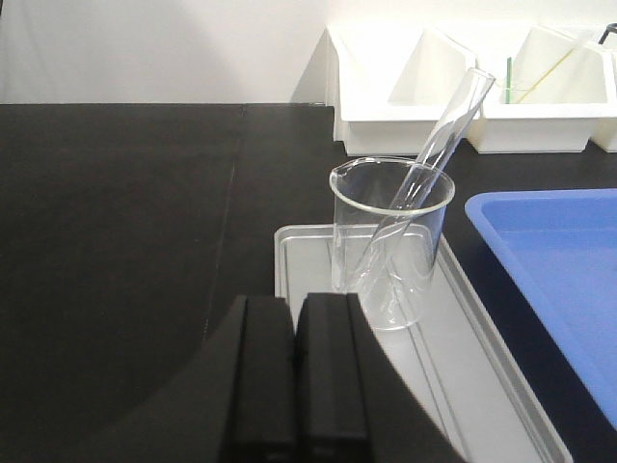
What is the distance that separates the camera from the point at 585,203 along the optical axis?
42.1cm

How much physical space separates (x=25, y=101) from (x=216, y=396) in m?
0.80

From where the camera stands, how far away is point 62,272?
14.77 inches

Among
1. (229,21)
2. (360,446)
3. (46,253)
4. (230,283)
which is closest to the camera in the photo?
(360,446)

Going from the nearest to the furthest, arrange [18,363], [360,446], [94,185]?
[360,446] → [18,363] → [94,185]

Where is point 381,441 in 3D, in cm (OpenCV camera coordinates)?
(1.2, 3.3, 6.8)

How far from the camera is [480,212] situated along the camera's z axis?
39.9 centimetres

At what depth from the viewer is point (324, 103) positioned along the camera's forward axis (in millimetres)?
739

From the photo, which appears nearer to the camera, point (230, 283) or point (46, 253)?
point (230, 283)

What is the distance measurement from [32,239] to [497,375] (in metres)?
0.38

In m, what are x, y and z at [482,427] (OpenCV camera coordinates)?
(0.099, 0.117, 0.257)

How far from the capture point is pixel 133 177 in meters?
0.52

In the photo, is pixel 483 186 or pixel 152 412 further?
pixel 483 186

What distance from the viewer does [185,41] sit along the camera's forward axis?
0.70 meters

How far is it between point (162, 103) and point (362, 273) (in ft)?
1.76

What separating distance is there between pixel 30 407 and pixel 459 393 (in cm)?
24.5

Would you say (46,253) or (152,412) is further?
(46,253)

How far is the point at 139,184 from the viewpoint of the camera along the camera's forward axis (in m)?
0.50

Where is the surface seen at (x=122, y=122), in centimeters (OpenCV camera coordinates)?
(-24.1, -12.1, 65.9)

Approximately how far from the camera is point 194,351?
12.07 inches

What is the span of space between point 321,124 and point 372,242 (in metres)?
0.40

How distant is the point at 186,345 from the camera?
0.31 m
